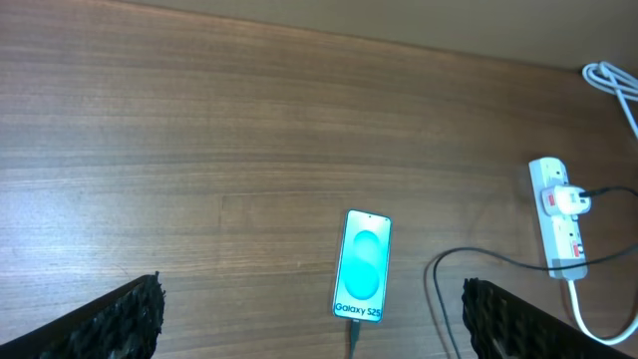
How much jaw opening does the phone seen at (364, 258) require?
74 mm
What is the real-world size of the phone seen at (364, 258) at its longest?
143 mm
